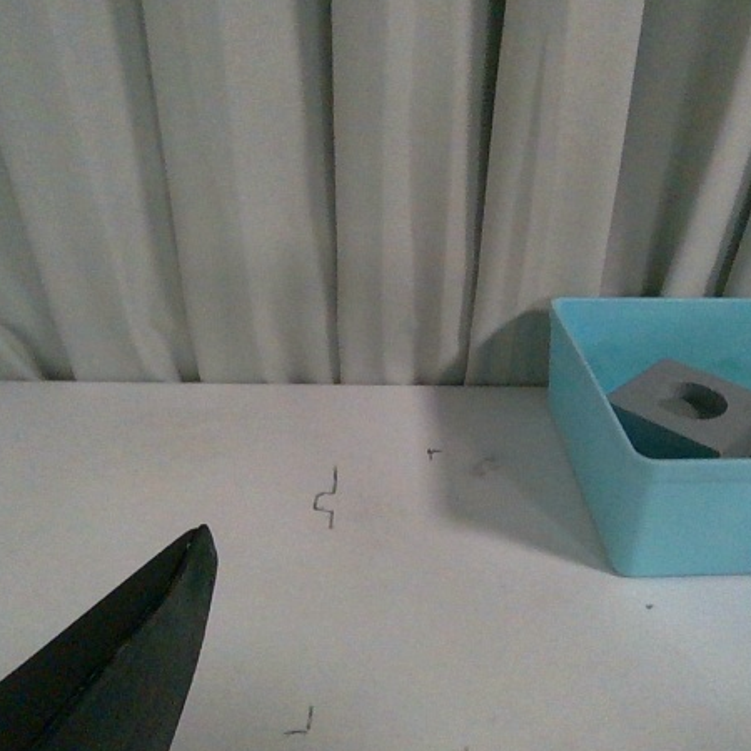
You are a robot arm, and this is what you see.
How far ahead, along the approach direction, is the blue box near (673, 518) from the gripper fingers?
0.236 m ahead.
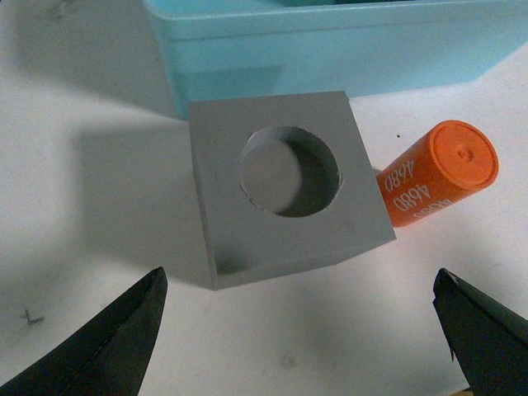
How far ahead, along the approach direction, is the blue box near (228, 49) from the gripper fingers?
0.125 m ahead.
